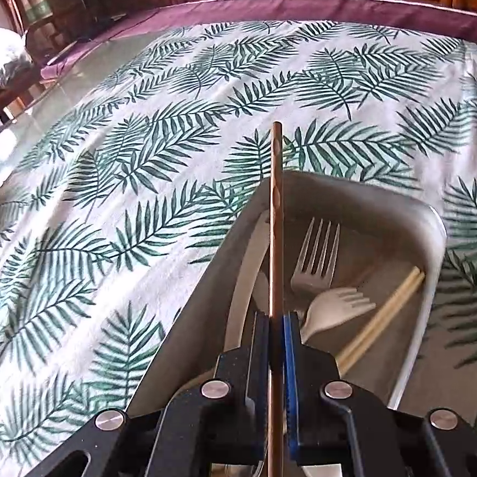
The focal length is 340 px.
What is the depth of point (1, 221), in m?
0.359
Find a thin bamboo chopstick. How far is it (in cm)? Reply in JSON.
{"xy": [275, 285], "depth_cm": 13.5}
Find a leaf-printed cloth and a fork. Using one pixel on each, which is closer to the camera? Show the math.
Leaf-printed cloth: at (187, 113), depth ≈ 38.7 cm
Fork: at (312, 277), depth ≈ 23.0 cm
Compare the depths: 23.0 < 38.7
Answer: fork
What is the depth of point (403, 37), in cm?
42.8
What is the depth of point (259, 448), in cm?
6.5
